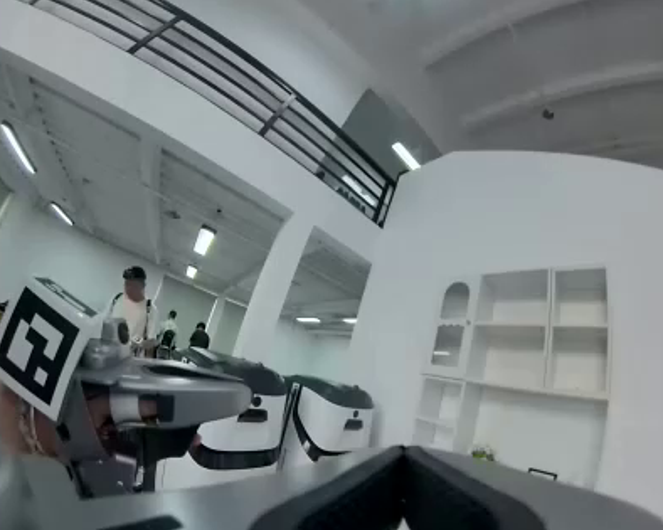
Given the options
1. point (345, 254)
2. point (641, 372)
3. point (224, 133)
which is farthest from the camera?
point (345, 254)

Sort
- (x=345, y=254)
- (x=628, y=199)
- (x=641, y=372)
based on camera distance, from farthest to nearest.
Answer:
(x=345, y=254) > (x=628, y=199) > (x=641, y=372)

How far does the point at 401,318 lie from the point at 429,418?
95.3 cm

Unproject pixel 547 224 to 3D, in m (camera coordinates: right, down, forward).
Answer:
(1.403, -0.351, 1.324)

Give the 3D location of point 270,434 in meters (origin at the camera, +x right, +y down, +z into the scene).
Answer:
(-0.369, 0.852, 1.169)

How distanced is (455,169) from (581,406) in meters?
2.462

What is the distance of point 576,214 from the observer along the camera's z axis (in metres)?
1.181

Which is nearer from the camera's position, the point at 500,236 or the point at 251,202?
the point at 500,236

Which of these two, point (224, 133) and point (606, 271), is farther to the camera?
point (224, 133)

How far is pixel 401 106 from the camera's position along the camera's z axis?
3.959 m

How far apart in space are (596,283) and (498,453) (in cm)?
109.0

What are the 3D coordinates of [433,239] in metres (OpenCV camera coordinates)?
(0.891, -0.252, 2.172)

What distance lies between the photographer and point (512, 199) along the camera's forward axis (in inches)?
65.85

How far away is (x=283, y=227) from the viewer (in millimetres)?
2372

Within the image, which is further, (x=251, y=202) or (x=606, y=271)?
(x=251, y=202)

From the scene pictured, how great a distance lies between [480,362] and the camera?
3.892ft

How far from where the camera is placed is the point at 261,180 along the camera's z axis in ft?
7.458

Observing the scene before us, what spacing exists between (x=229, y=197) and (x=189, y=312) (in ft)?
16.081

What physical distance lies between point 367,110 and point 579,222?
3847 millimetres

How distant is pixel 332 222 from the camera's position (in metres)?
2.608

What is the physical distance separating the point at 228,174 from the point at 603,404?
294.5cm

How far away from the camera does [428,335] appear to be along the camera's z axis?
1.397 meters

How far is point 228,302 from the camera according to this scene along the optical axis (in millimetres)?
6997
